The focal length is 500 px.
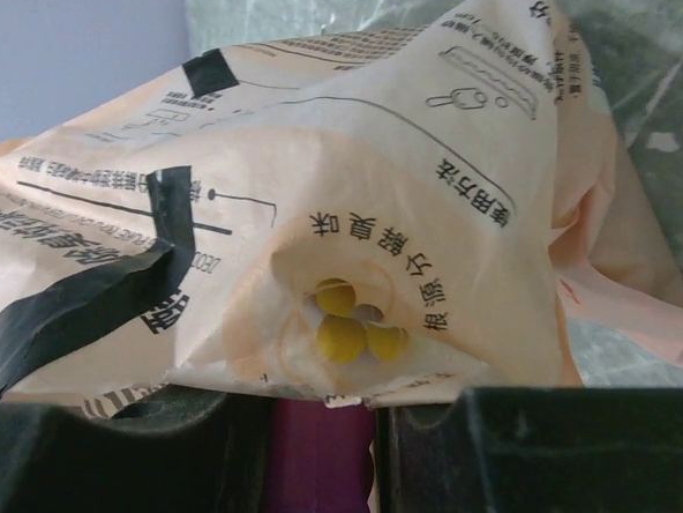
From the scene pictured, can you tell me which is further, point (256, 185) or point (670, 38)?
point (670, 38)

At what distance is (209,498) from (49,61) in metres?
0.607

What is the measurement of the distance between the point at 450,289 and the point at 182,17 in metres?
0.586

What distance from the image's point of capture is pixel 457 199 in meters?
0.096

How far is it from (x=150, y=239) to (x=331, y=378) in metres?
0.053

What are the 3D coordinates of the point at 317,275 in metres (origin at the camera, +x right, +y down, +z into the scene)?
(-0.004, 0.003, 0.088)

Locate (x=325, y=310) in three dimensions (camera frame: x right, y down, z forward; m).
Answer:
(-0.003, 0.009, 0.088)

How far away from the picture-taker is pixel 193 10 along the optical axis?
1.724 ft

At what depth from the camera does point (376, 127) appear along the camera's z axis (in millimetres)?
98

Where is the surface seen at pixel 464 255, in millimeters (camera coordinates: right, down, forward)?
(23, 0, 94)

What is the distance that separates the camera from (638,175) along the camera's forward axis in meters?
0.160

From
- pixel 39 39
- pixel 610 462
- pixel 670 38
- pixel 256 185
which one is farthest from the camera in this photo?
pixel 39 39

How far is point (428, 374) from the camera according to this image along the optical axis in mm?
85

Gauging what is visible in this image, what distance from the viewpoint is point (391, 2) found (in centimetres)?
24.3

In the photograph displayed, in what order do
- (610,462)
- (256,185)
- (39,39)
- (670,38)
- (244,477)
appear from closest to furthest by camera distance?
(610,462) < (244,477) < (256,185) < (670,38) < (39,39)

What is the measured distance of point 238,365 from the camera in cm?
8.3

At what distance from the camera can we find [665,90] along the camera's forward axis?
14.5 cm

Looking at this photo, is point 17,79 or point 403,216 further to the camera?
point 17,79

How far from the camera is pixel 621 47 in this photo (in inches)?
6.03

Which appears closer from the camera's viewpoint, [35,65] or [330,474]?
[330,474]

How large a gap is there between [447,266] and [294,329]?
31 millimetres

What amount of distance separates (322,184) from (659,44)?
0.120 meters

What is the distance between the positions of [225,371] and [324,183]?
3.7 cm
